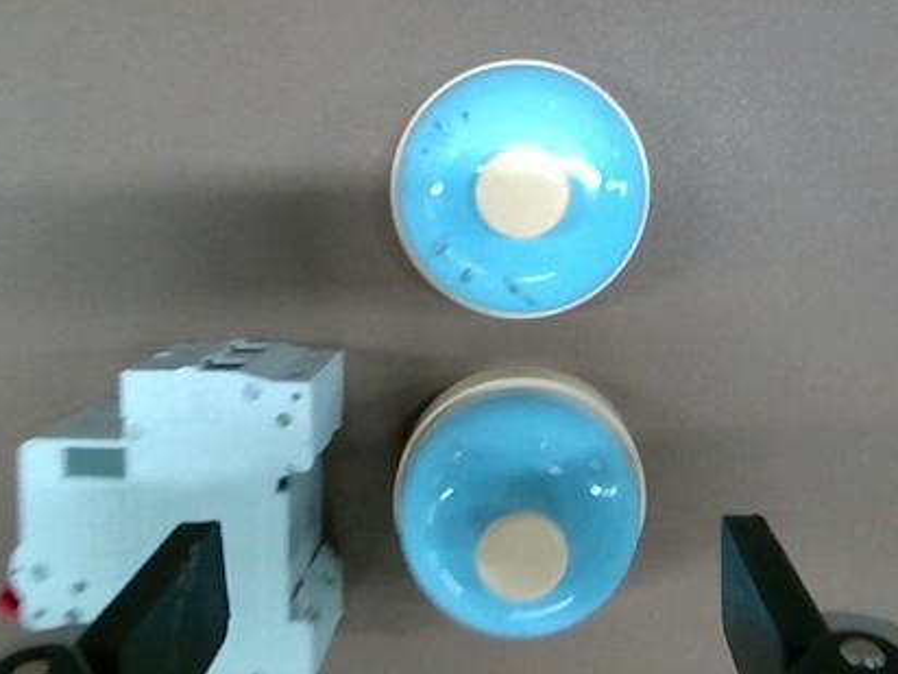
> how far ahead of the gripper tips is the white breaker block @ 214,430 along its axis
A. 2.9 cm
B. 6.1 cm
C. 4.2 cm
A
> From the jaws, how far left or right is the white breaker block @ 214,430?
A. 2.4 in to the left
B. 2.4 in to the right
A
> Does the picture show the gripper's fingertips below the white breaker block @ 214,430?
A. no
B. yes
B
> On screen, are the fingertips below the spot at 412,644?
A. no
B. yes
A
